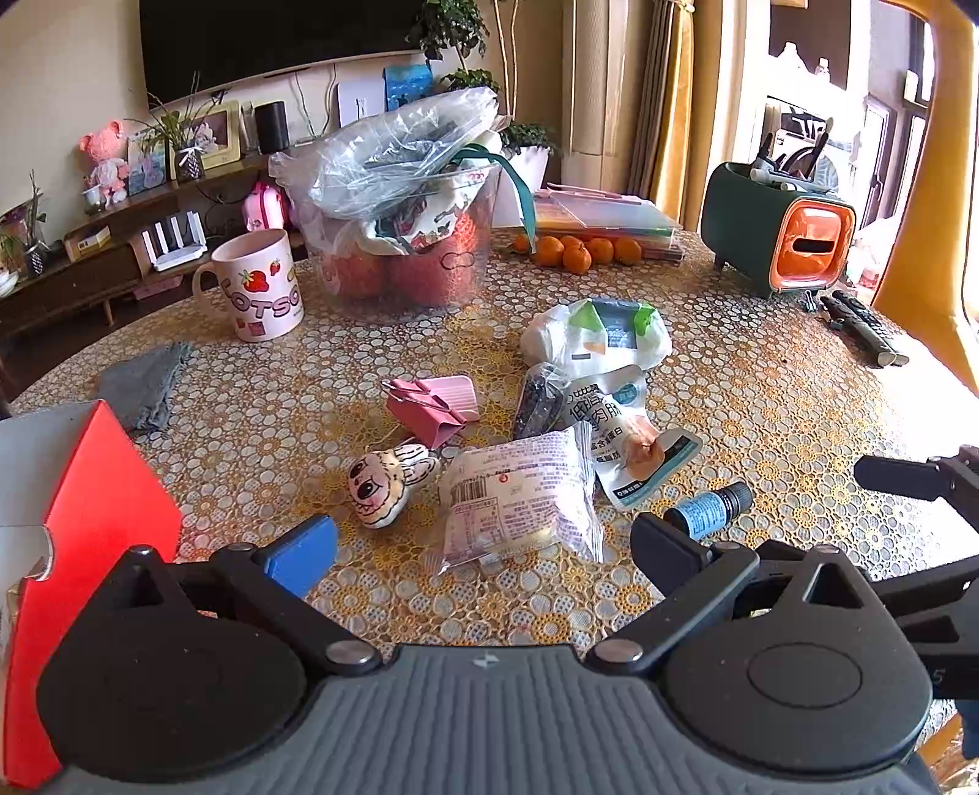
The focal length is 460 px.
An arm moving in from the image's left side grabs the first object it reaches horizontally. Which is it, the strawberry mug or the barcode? the strawberry mug
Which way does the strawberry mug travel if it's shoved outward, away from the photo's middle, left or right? left
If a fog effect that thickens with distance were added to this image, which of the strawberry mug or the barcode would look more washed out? the strawberry mug
